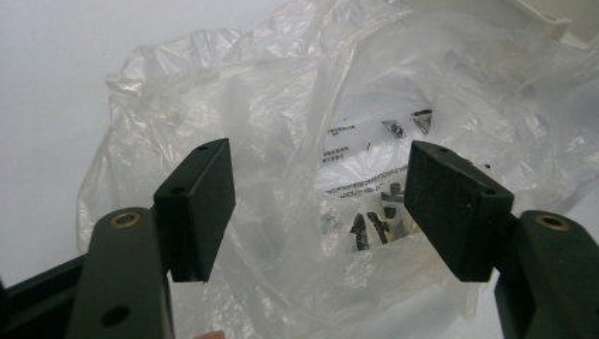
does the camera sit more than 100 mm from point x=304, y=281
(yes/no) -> Yes.
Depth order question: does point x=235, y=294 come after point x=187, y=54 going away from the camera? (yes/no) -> No.
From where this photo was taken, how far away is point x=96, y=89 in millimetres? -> Somewhere near 227 mm.
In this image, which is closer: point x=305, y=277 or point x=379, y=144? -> Point x=305, y=277 is nearer.
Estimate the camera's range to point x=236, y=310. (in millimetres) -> About 158 mm.
